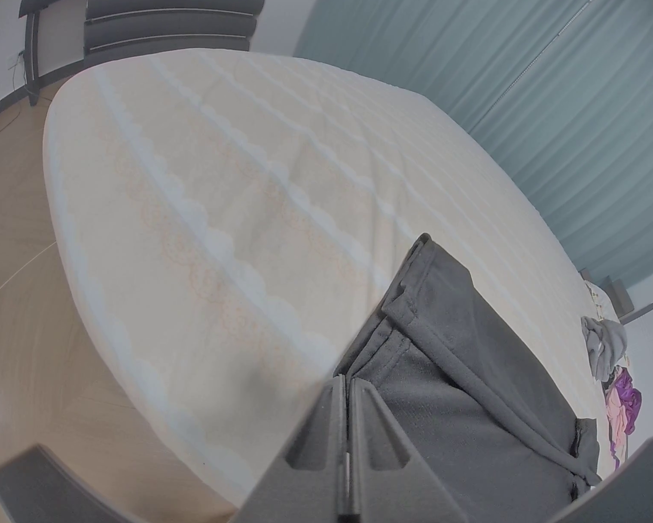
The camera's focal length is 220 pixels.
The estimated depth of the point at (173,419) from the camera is 3.1 in.
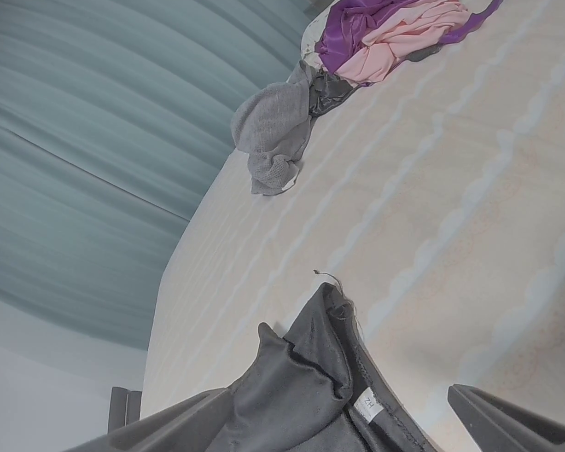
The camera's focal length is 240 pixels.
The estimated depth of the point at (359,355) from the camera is 5.9 in.
